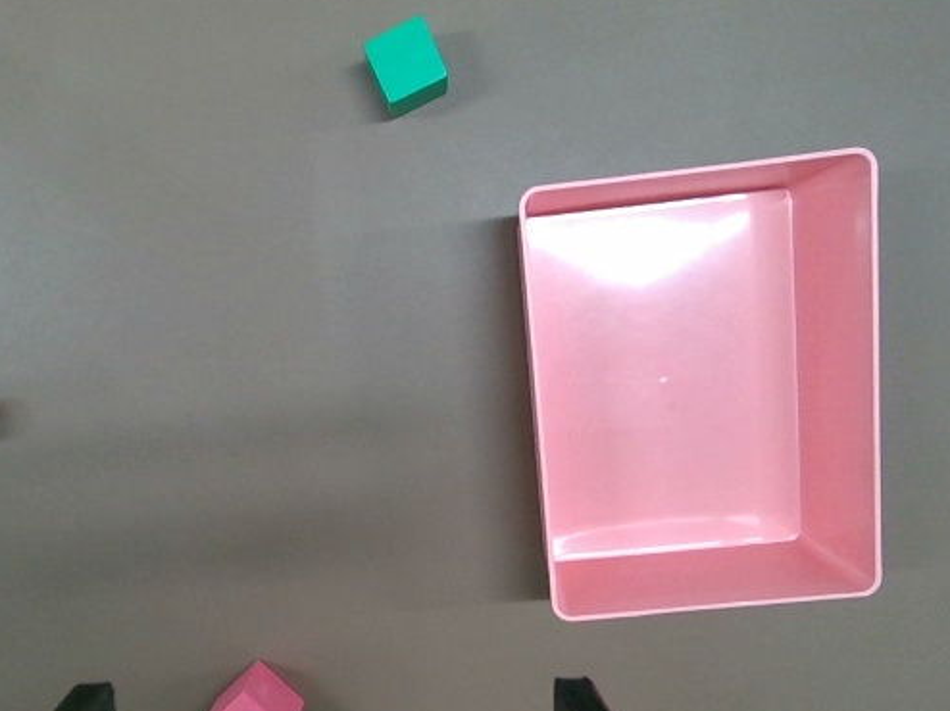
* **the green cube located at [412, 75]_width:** 5 cm
